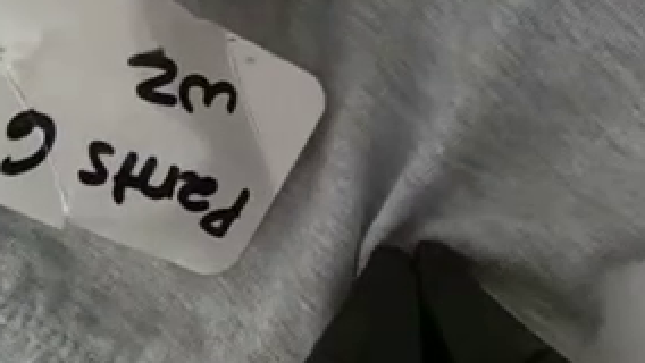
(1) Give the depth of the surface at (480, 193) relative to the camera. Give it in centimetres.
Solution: 10.1 centimeters.
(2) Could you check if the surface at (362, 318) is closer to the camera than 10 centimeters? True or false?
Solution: True.
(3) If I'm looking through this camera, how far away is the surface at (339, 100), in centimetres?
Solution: 10.7 centimeters.
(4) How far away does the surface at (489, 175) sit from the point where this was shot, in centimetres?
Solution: 10.1 centimeters.
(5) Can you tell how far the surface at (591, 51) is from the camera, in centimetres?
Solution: 9.6 centimeters.
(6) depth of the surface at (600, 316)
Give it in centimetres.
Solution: 9.9 centimeters.
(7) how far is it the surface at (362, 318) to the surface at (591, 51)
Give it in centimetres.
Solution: 4.7 centimeters.
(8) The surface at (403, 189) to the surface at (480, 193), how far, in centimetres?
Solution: 1.1 centimeters.
